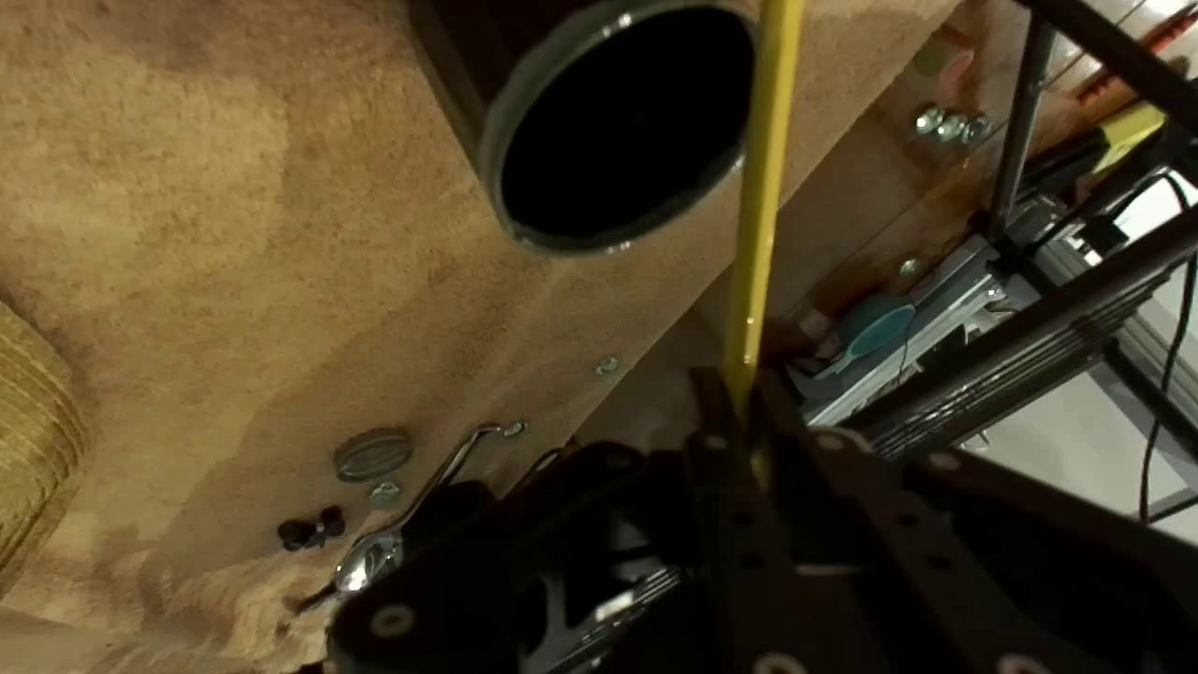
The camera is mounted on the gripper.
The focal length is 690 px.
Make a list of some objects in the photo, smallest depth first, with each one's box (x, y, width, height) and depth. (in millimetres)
woven straw hat: [0, 303, 90, 293], 225 mm
metal nut: [914, 106, 32, 29], 394 mm
metal nut: [935, 114, 34, 28], 412 mm
metal nut: [959, 115, 33, 30], 431 mm
metal nut: [368, 481, 34, 27], 454 mm

